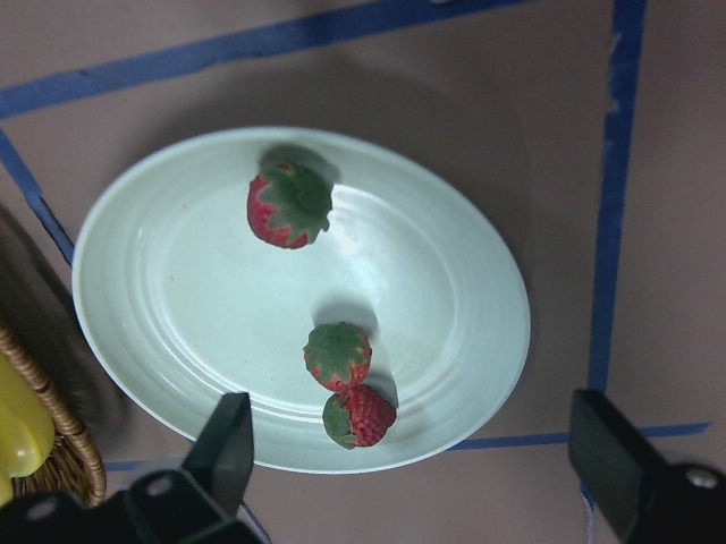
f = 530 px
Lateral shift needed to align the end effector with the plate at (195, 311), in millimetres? Left by 97 millimetres.
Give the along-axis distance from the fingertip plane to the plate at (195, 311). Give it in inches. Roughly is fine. Approximately 4 inches.
